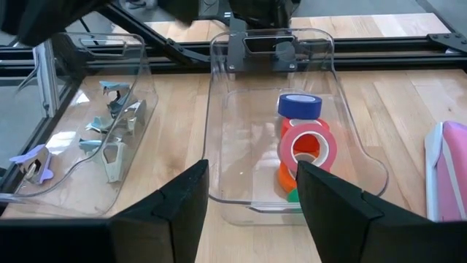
To correct an aim that landed on the purple staple remover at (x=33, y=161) when the pink stapler was the target, which way in the image should it move, left or right?

right

Suppose a straight sweep across the picture passes the purple staple remover and then the pink stapler. Does it end on the right or left side?

right

